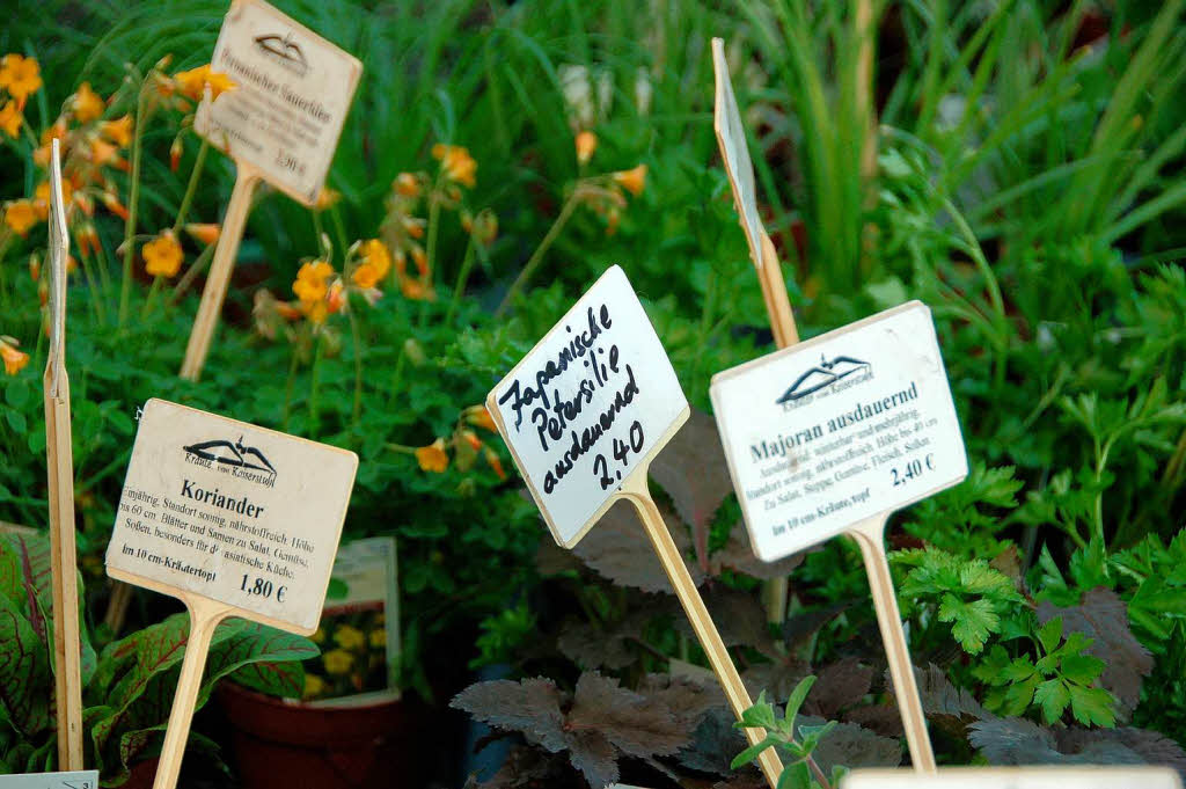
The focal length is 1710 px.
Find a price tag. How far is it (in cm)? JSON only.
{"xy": [1016, 777], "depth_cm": 46.0}
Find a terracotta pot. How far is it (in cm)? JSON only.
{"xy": [320, 742], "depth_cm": 72.0}
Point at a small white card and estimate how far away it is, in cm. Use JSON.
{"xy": [588, 406], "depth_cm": 56.0}
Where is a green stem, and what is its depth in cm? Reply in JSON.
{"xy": [131, 211], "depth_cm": 72.9}
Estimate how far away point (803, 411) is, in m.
0.523
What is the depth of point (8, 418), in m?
0.670
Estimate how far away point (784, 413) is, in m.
0.520
